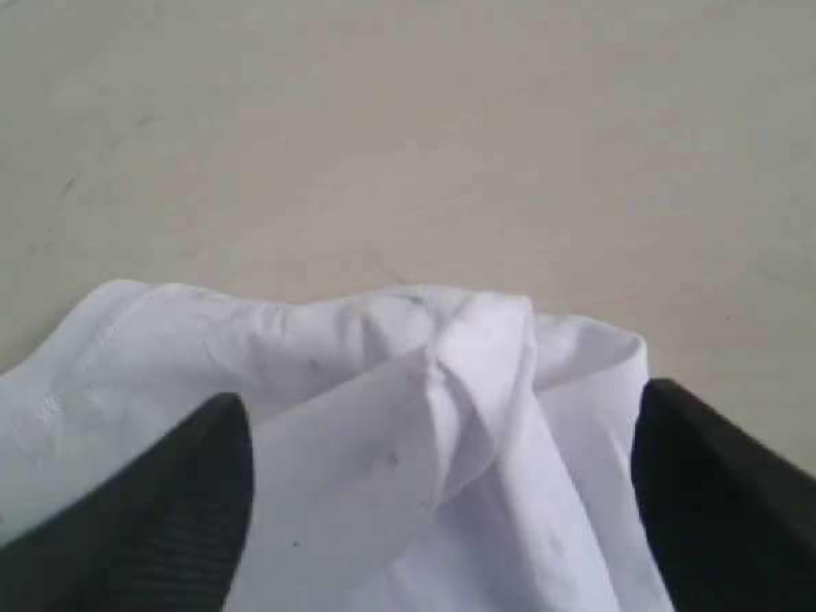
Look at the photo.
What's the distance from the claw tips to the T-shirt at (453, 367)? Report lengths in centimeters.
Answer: roughly 4.4 centimetres
